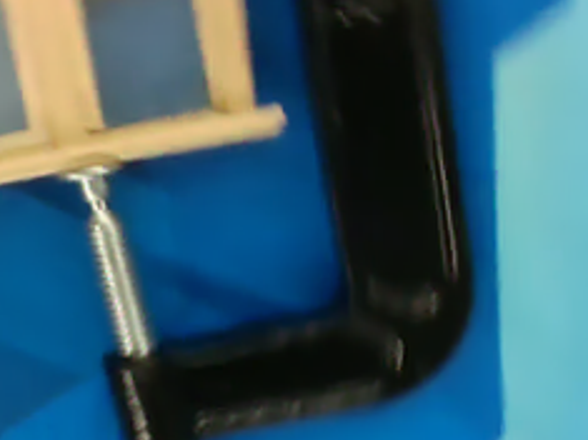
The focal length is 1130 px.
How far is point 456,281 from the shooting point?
407mm

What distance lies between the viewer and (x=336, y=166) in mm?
396

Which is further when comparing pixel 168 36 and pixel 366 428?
pixel 366 428

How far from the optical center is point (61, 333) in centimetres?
41.5

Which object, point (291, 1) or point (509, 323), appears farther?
point (509, 323)

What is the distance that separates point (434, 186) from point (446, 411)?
9.0 cm

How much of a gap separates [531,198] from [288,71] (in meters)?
0.097

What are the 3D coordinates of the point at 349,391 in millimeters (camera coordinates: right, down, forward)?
(19, 61, 410)

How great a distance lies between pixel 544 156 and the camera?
0.414 meters

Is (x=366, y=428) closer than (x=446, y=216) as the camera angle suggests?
No

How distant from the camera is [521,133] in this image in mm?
412

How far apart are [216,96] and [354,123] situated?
0.156ft

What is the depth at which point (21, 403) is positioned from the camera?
420mm

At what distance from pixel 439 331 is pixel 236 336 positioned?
71 mm

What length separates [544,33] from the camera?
0.405 meters

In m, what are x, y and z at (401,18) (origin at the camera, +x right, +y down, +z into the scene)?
(0.035, -0.067, 0.386)

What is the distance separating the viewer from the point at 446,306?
409 millimetres

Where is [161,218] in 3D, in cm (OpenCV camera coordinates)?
(-4.7, -0.1, 40.7)

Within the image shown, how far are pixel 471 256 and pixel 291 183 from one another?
0.067 metres

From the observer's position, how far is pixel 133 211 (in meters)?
0.406

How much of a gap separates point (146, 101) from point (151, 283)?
0.222 ft
